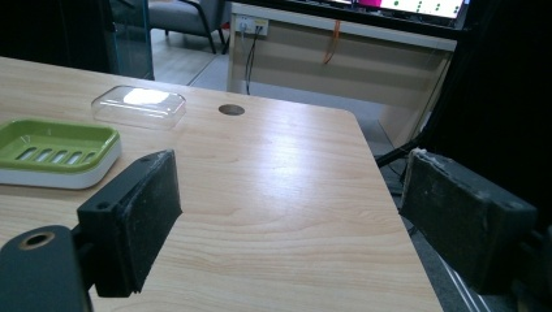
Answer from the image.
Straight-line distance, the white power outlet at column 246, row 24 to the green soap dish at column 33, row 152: 1318 millimetres.
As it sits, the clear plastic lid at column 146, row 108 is 27 millimetres tall.
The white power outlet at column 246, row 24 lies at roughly 1454 millimetres from the camera.
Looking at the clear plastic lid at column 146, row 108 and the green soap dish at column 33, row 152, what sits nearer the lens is the green soap dish.
